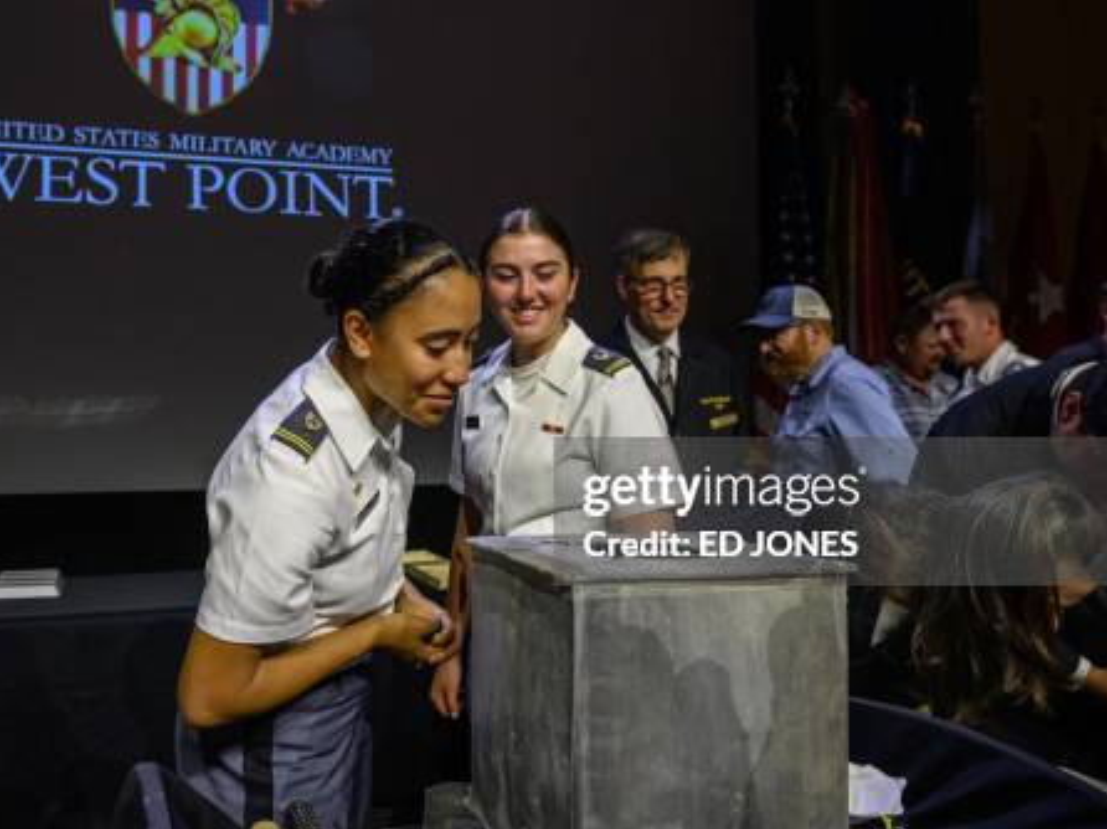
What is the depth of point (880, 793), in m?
1.00
